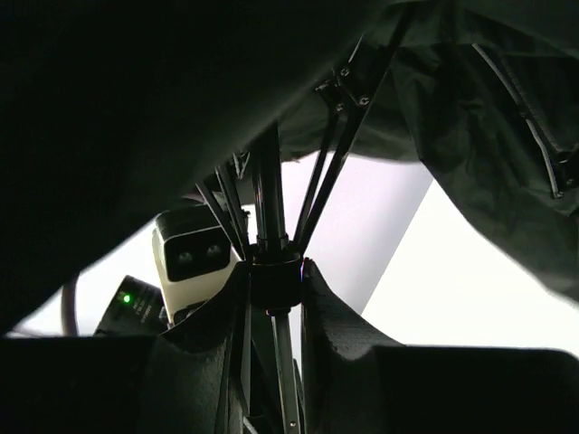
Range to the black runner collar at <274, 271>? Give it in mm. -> 122
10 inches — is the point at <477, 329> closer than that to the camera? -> No.
